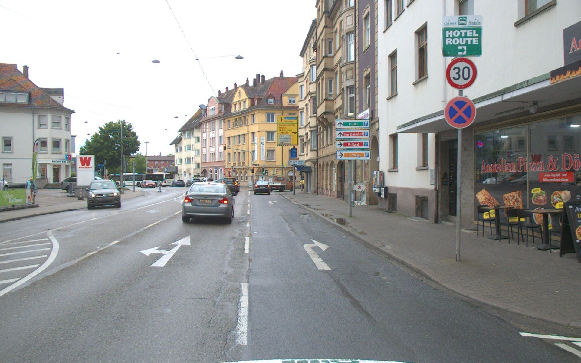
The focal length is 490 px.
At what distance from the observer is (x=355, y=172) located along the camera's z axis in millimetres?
30425

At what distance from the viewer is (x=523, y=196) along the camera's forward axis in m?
11.8

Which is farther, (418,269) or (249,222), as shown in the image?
(249,222)

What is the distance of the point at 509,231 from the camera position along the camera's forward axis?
40.8ft

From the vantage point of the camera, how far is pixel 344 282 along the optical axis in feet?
25.8

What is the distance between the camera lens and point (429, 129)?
1668 centimetres

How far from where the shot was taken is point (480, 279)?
795cm

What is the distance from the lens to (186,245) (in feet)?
37.3

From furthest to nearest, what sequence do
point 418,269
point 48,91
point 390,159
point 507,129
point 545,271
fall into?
1. point 48,91
2. point 390,159
3. point 507,129
4. point 418,269
5. point 545,271

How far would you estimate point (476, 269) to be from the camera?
28.0ft

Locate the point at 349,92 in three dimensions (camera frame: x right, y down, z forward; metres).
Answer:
(3.49, -5.30, 31.44)

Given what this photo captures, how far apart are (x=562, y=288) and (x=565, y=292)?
199mm

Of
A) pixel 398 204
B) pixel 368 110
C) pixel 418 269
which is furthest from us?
pixel 368 110

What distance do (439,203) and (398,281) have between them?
31.1 ft

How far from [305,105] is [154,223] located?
143ft

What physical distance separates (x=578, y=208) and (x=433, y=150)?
8.88m

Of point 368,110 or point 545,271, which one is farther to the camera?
point 368,110

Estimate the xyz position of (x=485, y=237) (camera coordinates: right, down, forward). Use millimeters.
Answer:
(4667, 1388, 12006)

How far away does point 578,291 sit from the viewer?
271 inches

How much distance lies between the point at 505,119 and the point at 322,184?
33.3 m

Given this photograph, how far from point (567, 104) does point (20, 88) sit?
75.4m

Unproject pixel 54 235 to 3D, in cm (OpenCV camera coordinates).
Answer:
(-664, 150, 1345)

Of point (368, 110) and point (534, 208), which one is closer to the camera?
point (534, 208)
